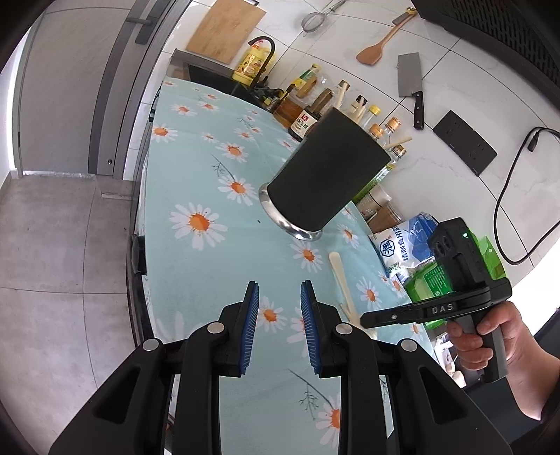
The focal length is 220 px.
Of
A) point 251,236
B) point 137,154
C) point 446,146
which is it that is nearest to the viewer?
point 251,236

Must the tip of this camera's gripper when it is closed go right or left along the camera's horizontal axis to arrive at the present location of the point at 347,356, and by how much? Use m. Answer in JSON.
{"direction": "right", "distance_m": 0.024}

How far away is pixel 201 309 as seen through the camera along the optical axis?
15.7cm

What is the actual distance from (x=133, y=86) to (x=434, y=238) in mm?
1303

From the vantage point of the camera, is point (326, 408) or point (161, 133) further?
point (161, 133)

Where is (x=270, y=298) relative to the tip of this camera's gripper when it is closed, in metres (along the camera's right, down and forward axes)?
(-0.010, 0.028, 0.076)

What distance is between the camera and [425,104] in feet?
1.386

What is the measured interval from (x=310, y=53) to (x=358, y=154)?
3.015 feet

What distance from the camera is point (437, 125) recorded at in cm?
40.1

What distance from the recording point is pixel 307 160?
0.832 ft

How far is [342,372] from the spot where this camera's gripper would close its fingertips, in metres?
0.071

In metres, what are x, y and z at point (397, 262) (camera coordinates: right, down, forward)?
(0.249, 0.060, 0.413)

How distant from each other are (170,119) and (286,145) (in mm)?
324

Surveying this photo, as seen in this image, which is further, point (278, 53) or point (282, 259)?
point (278, 53)

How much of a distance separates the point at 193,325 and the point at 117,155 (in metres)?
1.375

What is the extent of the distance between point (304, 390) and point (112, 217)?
4.280 feet

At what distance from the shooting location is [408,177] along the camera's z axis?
483 millimetres

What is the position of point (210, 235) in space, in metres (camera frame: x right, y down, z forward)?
(-0.072, 0.002, 0.212)

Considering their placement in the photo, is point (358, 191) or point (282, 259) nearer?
point (282, 259)

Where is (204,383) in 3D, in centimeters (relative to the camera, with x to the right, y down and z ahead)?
(-2.3, 4.4, 5.0)

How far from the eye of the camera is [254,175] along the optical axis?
0.341 meters

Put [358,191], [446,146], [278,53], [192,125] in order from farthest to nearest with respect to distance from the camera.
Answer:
[278,53], [446,146], [192,125], [358,191]

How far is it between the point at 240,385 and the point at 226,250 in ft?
0.424

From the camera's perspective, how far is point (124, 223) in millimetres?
1003

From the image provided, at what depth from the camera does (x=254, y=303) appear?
10.6cm

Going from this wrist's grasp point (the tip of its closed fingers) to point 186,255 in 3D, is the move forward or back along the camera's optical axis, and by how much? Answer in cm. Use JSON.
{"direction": "forward", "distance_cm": 4.9}

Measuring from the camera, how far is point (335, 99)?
0.571 m
